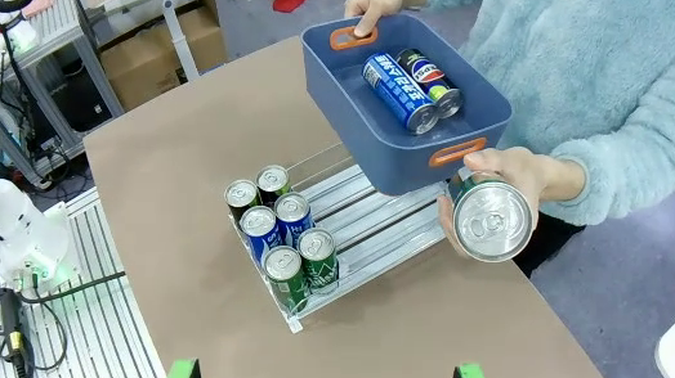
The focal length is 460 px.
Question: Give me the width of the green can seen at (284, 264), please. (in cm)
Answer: 4.8

